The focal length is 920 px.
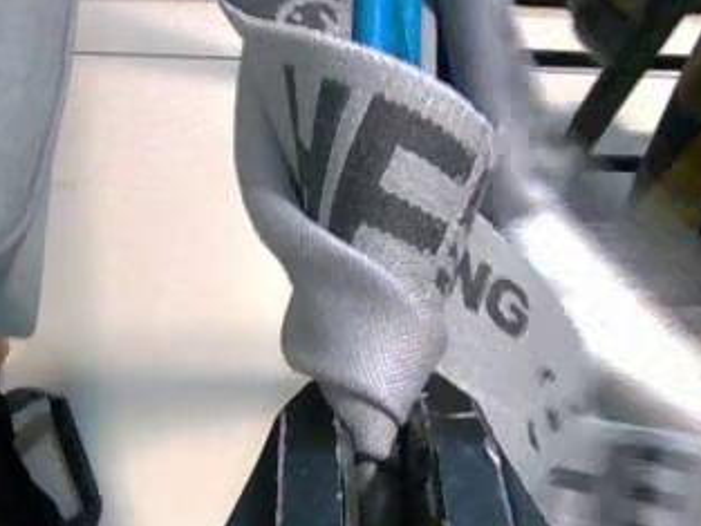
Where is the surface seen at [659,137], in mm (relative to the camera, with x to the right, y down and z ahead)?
(264, -107, 796)

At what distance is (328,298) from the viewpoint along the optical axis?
0.295ft

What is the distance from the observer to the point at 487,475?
0.261 ft

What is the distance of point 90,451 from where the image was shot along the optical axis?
78.9 cm

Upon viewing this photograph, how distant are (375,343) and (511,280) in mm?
45

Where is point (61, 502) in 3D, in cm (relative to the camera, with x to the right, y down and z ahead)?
(-24.3, 20.1, 74.3)

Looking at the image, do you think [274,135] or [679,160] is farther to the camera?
[679,160]

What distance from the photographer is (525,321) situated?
128 millimetres

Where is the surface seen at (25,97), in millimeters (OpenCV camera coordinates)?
(-179, -91, 499)

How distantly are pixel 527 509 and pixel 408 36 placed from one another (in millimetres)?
57

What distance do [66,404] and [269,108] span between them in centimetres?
74.6

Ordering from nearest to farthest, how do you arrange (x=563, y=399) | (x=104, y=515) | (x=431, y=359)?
(x=431, y=359) → (x=563, y=399) → (x=104, y=515)

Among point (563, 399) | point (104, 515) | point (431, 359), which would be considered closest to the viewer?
point (431, 359)

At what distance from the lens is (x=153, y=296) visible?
2.833 ft

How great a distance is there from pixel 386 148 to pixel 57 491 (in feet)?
2.399

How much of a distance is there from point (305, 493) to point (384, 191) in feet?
0.101

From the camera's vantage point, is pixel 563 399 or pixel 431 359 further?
pixel 563 399

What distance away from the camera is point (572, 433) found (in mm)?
132

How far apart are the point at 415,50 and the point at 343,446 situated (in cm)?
5.1

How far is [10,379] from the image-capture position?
2.663 feet

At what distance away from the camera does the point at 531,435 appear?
12.6cm

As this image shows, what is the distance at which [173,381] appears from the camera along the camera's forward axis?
2.720ft
